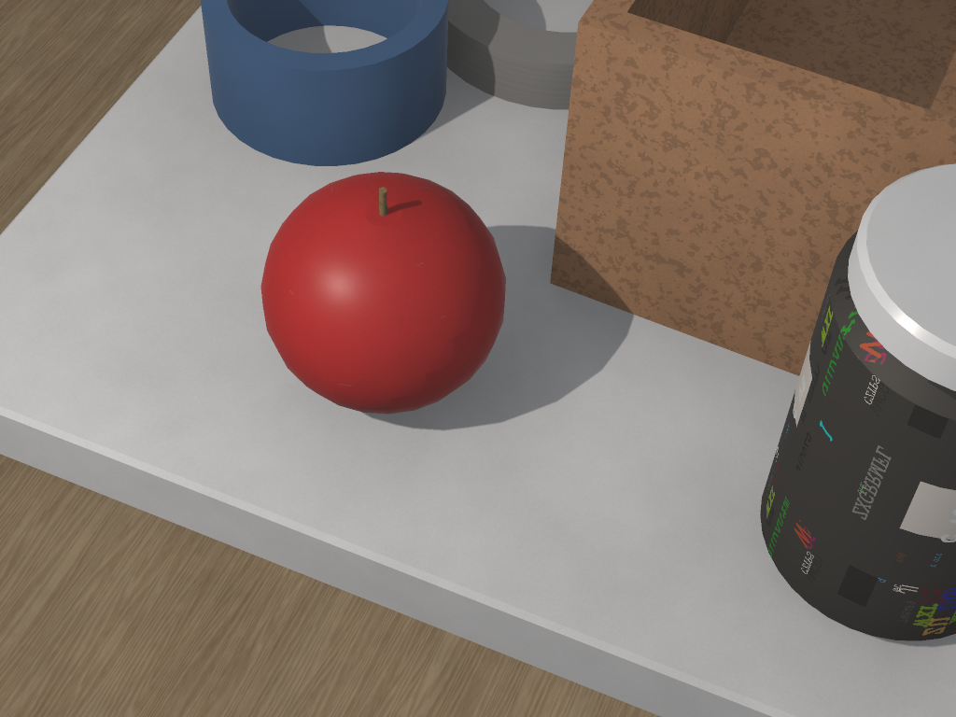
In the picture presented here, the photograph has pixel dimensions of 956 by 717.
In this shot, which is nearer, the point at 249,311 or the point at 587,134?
the point at 587,134

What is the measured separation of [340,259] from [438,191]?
44mm

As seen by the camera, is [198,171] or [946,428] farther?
[198,171]

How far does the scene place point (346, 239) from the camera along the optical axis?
0.49m

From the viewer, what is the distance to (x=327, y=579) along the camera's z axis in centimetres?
52.3

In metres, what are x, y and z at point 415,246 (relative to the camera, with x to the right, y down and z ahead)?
(-0.019, -0.035, 0.487)

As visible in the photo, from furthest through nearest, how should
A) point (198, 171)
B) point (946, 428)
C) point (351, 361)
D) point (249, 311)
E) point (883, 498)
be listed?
point (198, 171) → point (249, 311) → point (351, 361) → point (883, 498) → point (946, 428)

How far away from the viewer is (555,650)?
496mm

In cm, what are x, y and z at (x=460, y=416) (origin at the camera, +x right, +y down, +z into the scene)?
(-0.6, 2.0, 53.7)

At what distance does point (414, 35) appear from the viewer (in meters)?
0.59

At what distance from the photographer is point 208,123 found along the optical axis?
0.62m

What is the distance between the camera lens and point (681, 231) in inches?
20.83

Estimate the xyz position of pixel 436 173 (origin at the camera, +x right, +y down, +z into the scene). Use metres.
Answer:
(-0.016, -0.072, 0.612)

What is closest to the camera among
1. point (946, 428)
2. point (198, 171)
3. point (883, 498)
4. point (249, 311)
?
point (946, 428)

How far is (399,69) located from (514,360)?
12.2 centimetres

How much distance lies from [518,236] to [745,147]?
0.12 metres

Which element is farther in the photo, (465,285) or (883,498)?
(465,285)

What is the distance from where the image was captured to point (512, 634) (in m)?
0.50

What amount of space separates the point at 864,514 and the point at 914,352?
66 millimetres

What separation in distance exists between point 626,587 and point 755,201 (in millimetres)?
130

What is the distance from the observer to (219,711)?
4.667ft

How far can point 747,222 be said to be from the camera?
51.3 cm

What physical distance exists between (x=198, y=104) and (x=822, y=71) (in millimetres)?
257
